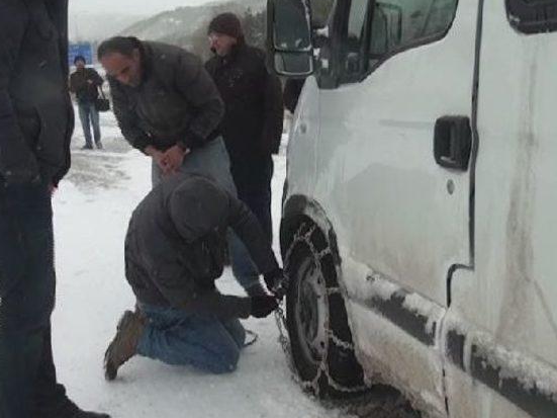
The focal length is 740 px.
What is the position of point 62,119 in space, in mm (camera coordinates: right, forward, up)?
(-715, 2438, 294)

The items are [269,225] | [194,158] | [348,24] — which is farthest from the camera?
[269,225]

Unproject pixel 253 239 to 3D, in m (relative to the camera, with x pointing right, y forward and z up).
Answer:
(-0.12, 3.47, -0.14)

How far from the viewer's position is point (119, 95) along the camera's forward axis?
4.07 meters

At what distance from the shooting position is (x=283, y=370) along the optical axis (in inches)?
135

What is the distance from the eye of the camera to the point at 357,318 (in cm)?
266

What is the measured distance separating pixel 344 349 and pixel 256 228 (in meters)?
0.81

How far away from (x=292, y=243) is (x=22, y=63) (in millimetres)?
1466

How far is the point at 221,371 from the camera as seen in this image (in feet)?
10.5

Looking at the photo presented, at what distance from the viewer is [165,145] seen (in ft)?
13.3

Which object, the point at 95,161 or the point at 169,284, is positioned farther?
the point at 95,161

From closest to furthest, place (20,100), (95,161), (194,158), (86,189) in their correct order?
(20,100), (194,158), (86,189), (95,161)

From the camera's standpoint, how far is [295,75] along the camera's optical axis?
2930mm

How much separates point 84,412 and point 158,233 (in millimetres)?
1003

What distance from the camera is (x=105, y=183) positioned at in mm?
9902

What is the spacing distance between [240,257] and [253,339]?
0.48 metres

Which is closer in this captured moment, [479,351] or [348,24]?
[479,351]

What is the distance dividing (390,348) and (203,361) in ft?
3.64

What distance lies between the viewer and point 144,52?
3746mm

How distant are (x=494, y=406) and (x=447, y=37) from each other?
1.00m

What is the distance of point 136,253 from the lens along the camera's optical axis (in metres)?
3.38

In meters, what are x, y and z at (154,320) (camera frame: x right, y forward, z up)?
(-0.58, 3.48, -0.52)

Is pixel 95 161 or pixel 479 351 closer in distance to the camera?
pixel 479 351
